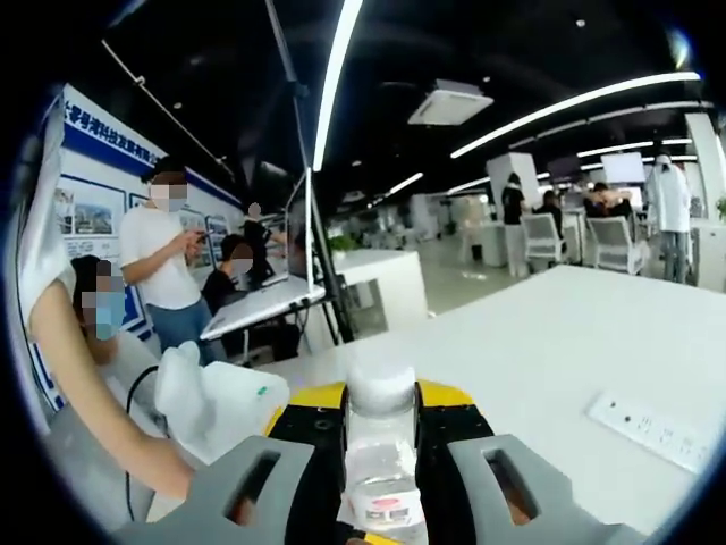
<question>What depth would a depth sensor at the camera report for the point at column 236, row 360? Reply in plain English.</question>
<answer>The camera depth at the point at column 236, row 360 is 4.2 ft.</answer>
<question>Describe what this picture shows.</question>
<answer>A gripper with grey and yellow parts holds a clear container with a white top at a white table, while several people stand or sit around a busy office.</answer>
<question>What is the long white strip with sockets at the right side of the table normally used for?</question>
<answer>It is normally used to plug in several electrical devices at once.</answer>
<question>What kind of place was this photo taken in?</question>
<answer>It was taken in a large open-plan office with white desks, a dark ceiling and long strip lights.</answer>
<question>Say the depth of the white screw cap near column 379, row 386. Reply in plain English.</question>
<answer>The camera is separated from the white screw cap near column 379, row 386 by 0.3 ft.</answer>
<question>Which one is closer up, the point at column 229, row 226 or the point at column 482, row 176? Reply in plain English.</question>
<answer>Between the point at column 482, row 176 and the point at column 229, row 226, the nearer to the camera turns out to be the point at column 229, row 226.</answer>
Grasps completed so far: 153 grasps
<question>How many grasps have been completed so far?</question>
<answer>So far, 153 grasps have been completed.</answer>
